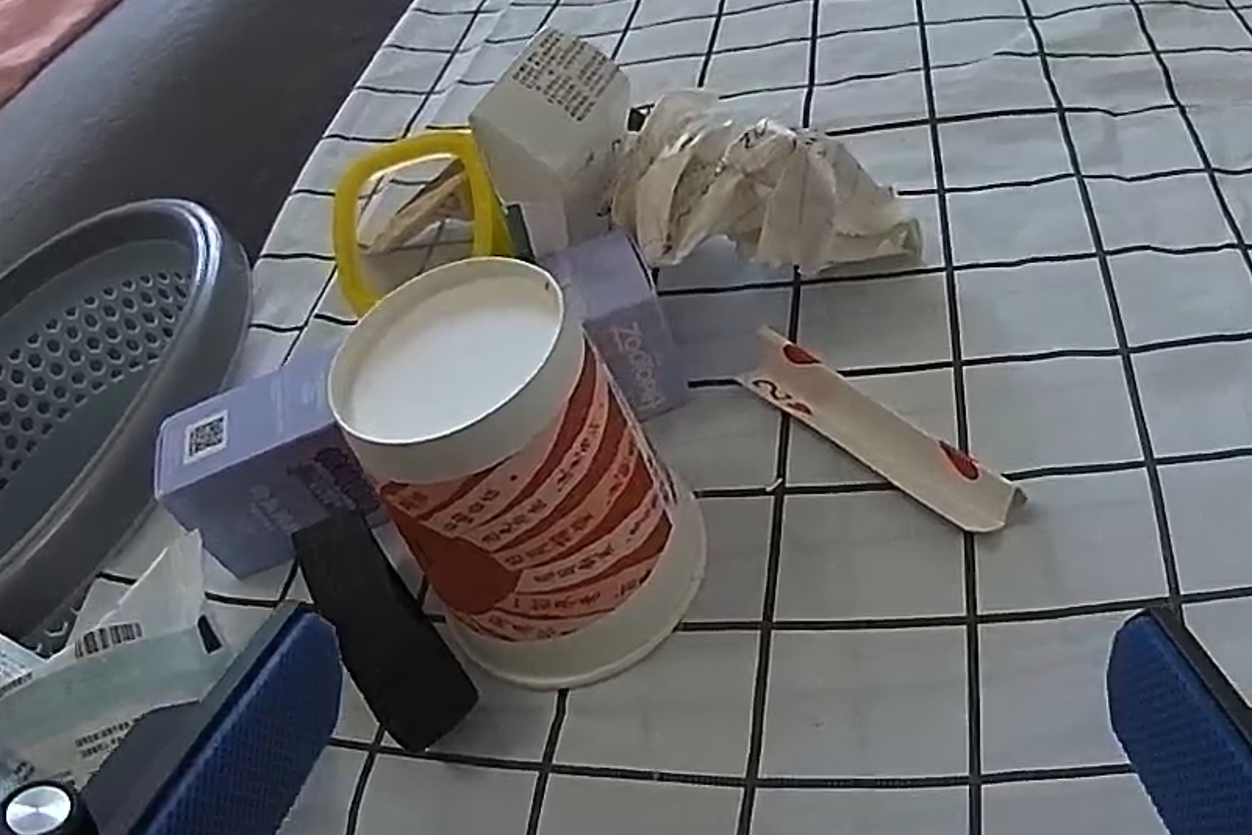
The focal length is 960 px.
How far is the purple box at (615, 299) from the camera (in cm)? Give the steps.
True span ≈ 5.2 cm
Edges: (579, 243), (681, 403)
Span in the image = √((681 − 579)² + (403 − 243)²) = 190 px
Depth = focal length × true span ÷ span in the image = 960 × 5.2 ÷ 190 = 26.3 cm
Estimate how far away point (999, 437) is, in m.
0.239
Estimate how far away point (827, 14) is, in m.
0.414
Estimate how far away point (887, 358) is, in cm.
26.7
